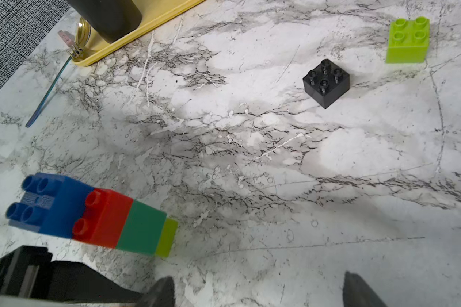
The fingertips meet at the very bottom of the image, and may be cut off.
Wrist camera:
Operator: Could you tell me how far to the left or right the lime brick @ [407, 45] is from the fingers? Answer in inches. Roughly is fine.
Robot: 5in right
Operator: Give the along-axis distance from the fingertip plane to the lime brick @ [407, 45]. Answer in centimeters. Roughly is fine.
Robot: 18cm
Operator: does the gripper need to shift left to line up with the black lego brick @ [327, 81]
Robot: no
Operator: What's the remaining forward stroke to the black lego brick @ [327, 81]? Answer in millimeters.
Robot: 171mm
